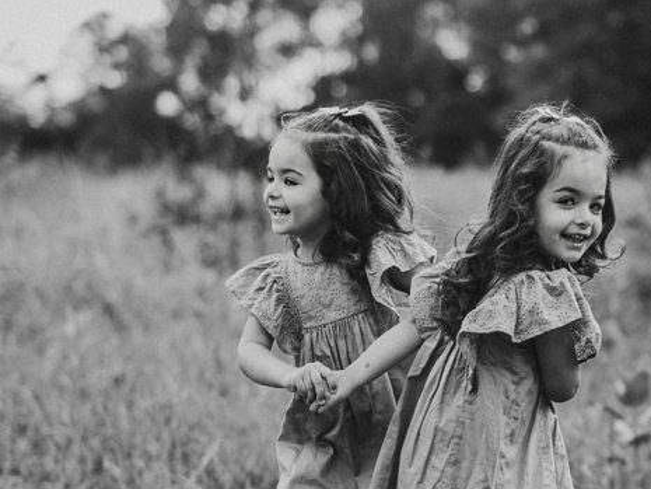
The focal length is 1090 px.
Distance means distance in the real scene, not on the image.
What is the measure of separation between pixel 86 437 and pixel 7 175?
225 inches

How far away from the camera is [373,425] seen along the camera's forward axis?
2.77m

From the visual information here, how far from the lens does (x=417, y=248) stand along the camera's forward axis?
2800 millimetres

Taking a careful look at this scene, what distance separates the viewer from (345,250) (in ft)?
9.27

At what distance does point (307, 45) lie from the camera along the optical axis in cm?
4147

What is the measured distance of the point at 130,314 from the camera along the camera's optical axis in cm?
642

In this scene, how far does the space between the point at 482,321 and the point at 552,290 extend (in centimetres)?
18

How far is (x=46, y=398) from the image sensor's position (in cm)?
484

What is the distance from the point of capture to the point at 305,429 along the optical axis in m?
2.78

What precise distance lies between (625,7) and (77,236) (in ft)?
56.0

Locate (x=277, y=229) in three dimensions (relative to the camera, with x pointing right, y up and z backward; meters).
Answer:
(-0.11, 0.03, -2.73)

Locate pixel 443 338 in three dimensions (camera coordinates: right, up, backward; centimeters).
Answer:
(28, -22, -253)

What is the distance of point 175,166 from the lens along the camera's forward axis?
9.76m

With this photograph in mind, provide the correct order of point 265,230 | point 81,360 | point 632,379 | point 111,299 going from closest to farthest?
point 632,379, point 81,360, point 111,299, point 265,230

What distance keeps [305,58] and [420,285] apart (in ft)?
128

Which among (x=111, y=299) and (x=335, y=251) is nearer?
(x=335, y=251)

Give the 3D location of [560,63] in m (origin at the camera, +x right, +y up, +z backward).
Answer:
(4.99, 3.81, -23.13)

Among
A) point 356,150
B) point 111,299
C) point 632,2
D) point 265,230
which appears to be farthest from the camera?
point 632,2

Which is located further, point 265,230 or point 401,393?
point 265,230

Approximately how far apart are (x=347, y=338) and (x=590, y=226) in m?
0.73

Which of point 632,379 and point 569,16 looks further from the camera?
point 569,16

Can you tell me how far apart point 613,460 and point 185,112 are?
20.1 feet

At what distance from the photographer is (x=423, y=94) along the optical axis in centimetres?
3632
